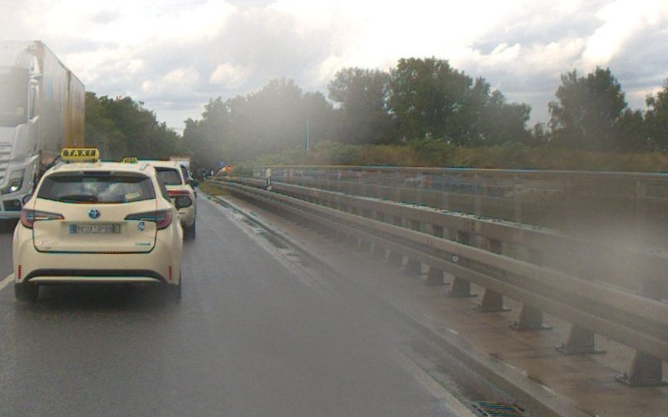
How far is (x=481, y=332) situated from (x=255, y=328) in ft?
6.48

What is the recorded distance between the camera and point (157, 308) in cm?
1319

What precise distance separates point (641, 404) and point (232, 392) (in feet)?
8.28

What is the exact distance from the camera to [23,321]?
12.1 metres

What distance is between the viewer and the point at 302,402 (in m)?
8.25

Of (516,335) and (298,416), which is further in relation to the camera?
(516,335)

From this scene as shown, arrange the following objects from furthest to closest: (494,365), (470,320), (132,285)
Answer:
(132,285) > (470,320) > (494,365)

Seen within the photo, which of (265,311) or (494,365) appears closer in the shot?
(494,365)

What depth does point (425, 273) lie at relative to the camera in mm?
16550

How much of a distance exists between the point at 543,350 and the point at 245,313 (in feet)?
12.2

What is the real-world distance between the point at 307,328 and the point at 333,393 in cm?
324

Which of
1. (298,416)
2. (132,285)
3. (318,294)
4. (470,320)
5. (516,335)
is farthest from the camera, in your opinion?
(318,294)

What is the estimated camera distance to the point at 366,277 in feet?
52.8

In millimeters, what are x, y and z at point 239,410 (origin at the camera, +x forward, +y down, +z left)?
(7914, 1161, 569)

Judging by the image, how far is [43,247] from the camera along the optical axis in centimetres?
1258

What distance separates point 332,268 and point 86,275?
6.12 metres

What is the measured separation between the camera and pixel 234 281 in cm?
1637

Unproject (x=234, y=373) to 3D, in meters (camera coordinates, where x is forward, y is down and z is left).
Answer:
(9.26, 1.11, 0.70)

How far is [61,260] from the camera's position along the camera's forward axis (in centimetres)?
1257

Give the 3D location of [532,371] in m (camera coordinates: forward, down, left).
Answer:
(9.21, 1.06, -1.34)

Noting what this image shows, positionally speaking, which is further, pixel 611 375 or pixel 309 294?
pixel 309 294

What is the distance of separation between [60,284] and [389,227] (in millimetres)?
5273

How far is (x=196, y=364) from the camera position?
9.51 metres
